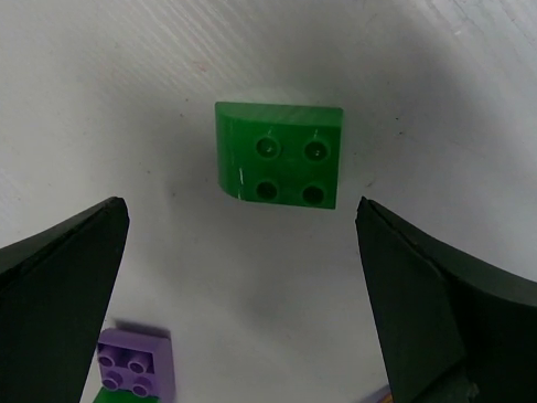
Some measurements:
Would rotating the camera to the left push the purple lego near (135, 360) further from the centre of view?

No.

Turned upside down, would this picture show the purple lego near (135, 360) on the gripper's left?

No.

